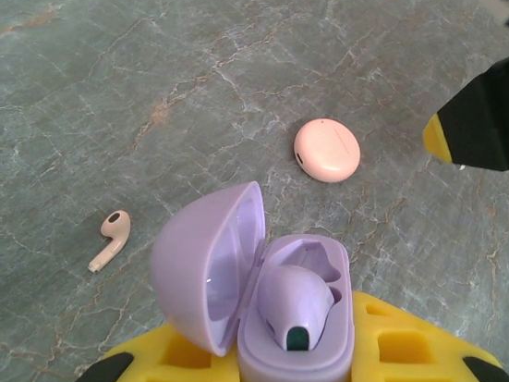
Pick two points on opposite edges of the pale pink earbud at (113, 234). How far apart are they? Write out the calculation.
Real size ≈ 3.0 cm
Edge pixels: (103, 267), (121, 210)
Size in the image = √((121 - 103)² + (267 - 210)²) = 60 px
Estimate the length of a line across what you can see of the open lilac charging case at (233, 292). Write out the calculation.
Real size ≈ 3.7 cm
Edge pixels: (156, 294), (351, 290)
Size in the image = √((351 - 156)² + (294 - 290)²) = 195 px
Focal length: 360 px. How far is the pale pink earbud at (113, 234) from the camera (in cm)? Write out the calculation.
Distance from the camera = focal length · real size / size in the image = 360 · 3.0 / 60 = 18.0 cm
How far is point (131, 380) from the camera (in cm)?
5.6
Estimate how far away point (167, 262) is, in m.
0.060
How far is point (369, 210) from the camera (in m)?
0.271
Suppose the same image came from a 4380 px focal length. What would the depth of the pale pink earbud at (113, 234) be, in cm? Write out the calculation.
Distance from the camera = focal length · real size / size in the image = 4380 · 3.0 / 60 = 219.0 cm
